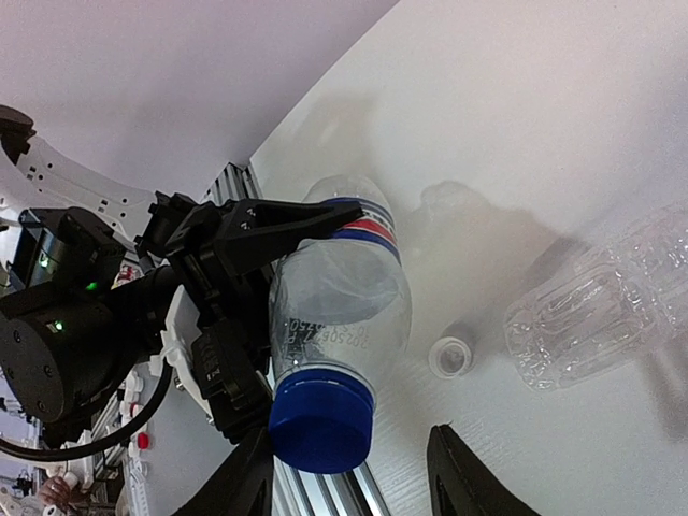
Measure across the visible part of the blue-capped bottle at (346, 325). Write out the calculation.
Actual size: about 6.0 cm
Opposite edges: (270, 324), (409, 326)
Size in pixels = sqrt((409 - 270)^2 + (326 - 324)^2) = 139 px
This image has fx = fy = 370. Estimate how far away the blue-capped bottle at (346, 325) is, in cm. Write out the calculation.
Distance from the camera = focal length * actual size / size in pixels = 370 * 6.0 / 139 = 16.0 cm
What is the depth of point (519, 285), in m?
0.257
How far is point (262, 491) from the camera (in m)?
0.080
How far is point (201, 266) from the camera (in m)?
0.182
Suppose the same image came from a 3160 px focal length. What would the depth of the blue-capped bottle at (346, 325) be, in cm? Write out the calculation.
Distance from the camera = focal length * actual size / size in pixels = 3160 * 6.0 / 139 = 136.4 cm
